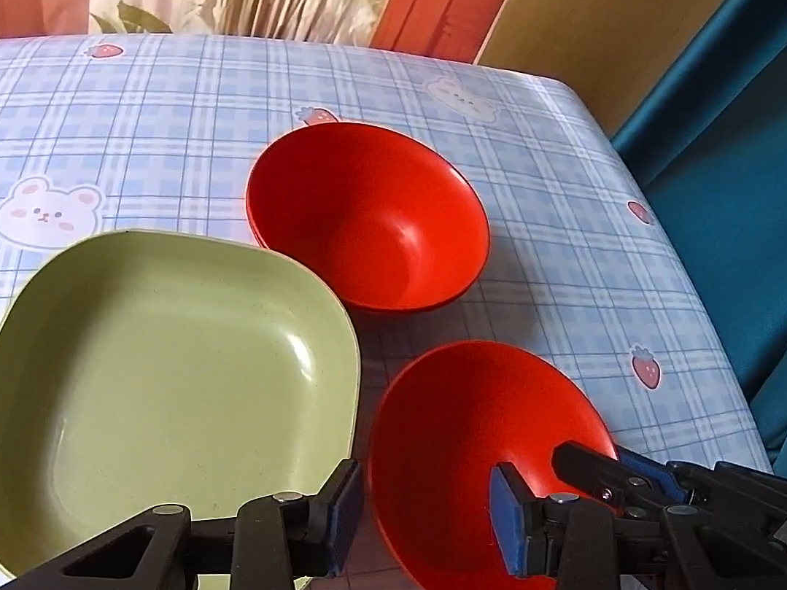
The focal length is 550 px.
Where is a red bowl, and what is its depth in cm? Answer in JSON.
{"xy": [379, 214], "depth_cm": 28.6}
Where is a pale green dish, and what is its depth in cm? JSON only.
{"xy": [152, 369], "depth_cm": 20.8}
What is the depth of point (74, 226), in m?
0.231
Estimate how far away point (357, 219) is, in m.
0.282
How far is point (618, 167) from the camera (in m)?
0.443
